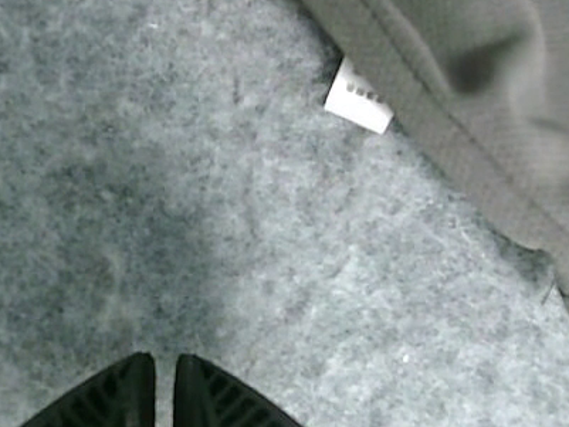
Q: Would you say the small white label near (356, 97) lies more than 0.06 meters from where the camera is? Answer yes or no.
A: Yes.
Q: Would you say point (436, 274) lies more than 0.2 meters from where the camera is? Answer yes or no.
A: No.
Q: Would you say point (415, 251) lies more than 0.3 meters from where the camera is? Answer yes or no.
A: No.
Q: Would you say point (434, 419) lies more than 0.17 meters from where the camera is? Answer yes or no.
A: No.
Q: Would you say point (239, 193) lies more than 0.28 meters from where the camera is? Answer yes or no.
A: No.
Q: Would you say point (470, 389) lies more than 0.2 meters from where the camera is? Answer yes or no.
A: No.
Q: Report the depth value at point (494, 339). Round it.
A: I'd say 0.14 meters.
